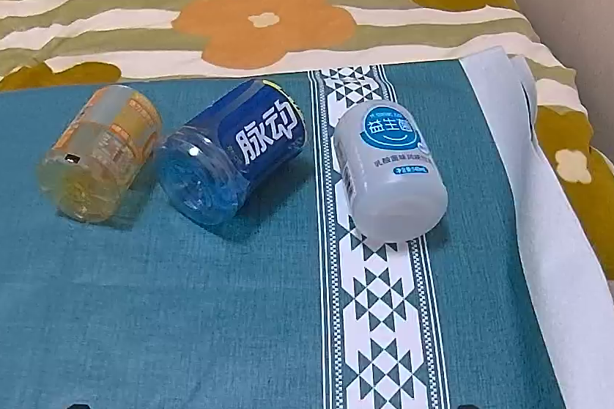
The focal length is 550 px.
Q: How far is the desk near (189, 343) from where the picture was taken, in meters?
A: Somewhere near 0.310 meters.
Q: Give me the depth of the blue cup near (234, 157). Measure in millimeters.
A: Its depth is about 316 millimeters.
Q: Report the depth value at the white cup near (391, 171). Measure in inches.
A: It's 11.9 inches away.
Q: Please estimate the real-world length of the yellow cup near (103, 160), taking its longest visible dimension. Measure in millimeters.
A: It's about 97 millimeters long.
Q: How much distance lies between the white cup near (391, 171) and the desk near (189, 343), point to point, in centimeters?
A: 15.1 centimeters
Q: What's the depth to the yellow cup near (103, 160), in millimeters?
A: 323 millimeters, roughly.
